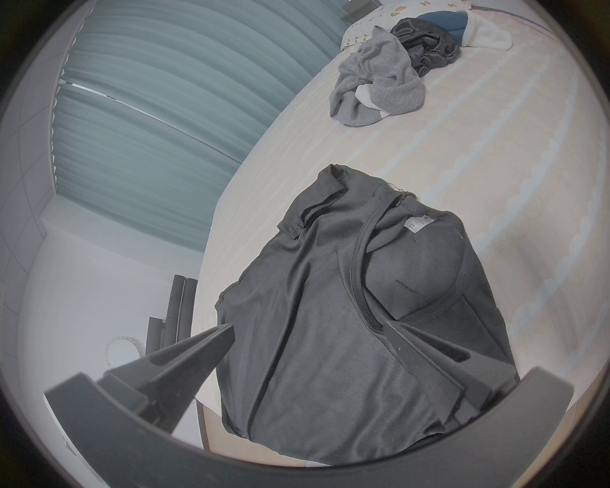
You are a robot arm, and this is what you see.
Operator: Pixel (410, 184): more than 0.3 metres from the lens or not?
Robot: No.
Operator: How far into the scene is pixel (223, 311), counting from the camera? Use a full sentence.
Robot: The estimated depth of pixel (223, 311) from the camera is 0.431 metres.
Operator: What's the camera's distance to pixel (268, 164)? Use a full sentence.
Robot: The camera's distance to pixel (268, 164) comes out to 0.599 metres.
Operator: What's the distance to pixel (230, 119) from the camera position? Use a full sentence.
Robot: In camera coordinates, pixel (230, 119) has a depth of 1.104 metres.
